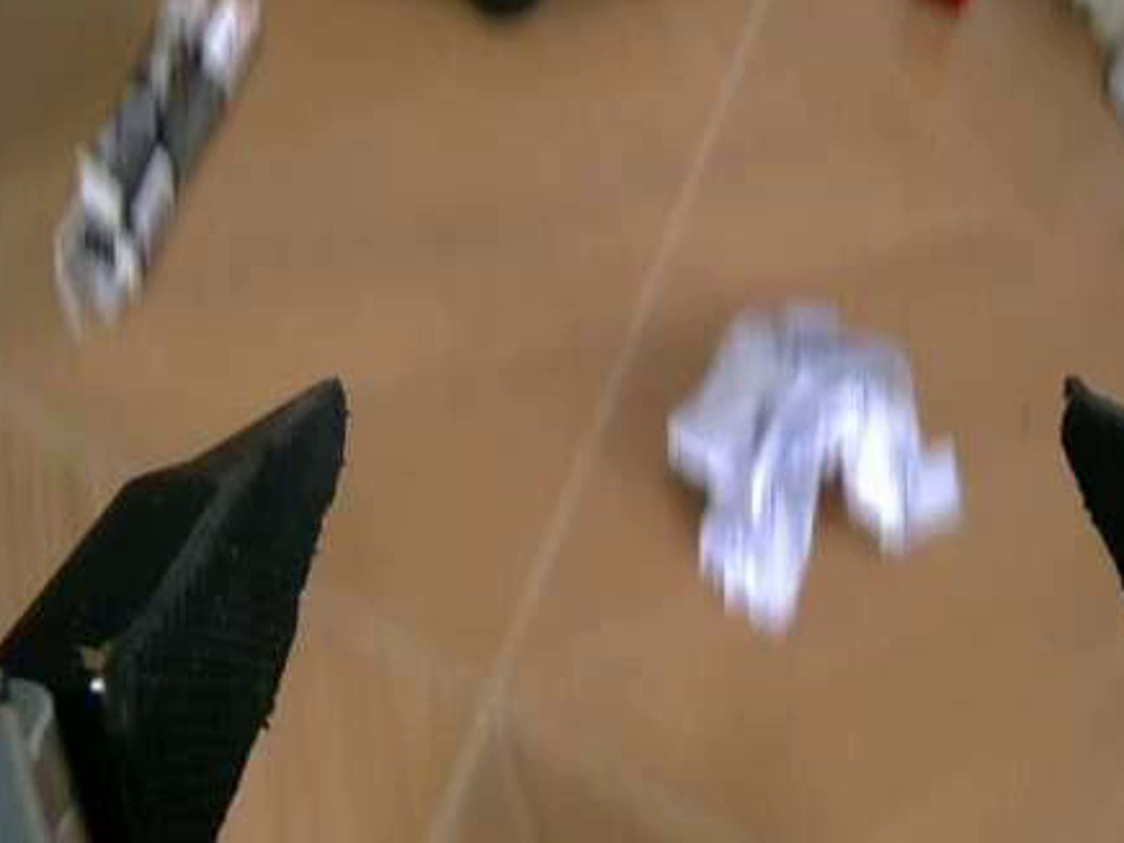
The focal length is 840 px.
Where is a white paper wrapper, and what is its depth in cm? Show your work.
Pixel: (803, 400)
Edges: (711, 504), (910, 381)
Span in pixels = sqrt((910 - 711)**2 + (504 - 381)**2) = 234 px
Real span ~ 10.9 cm
Depth = focal length * real span / span in pixels = 840 * 10.9 / 234 = 39.1 cm
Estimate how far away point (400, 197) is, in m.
0.491
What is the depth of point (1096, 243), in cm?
59.5
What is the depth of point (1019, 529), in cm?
46.0
